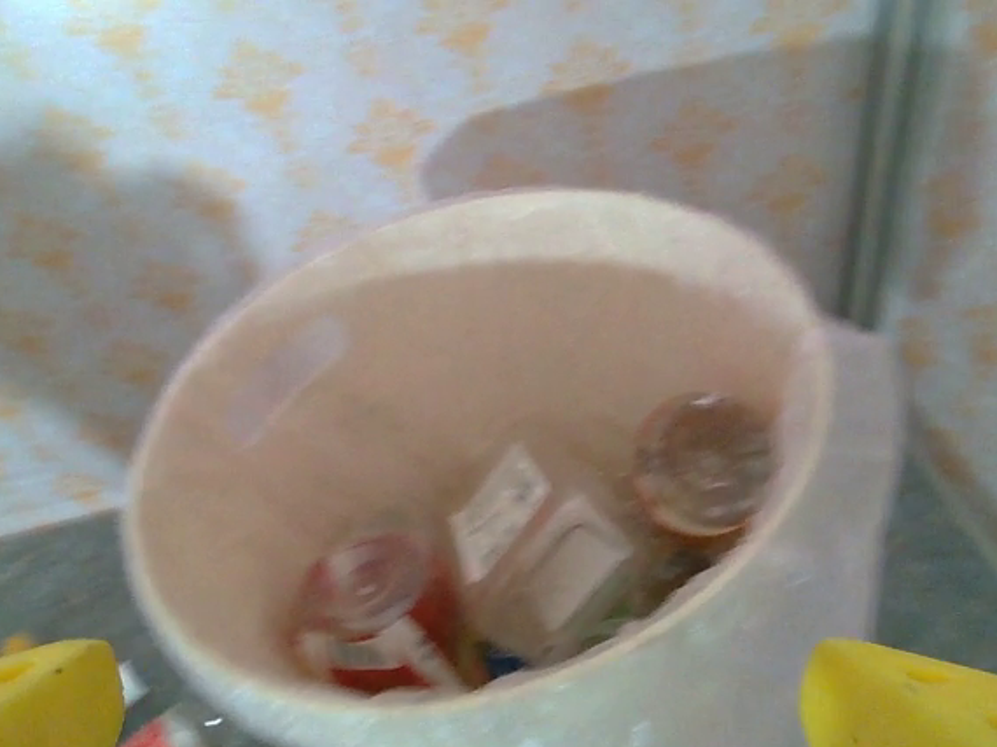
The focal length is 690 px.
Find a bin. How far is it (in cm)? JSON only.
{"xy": [340, 394], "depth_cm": 38.4}
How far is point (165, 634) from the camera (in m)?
0.212
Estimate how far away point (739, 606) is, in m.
0.168
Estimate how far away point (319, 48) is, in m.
0.449
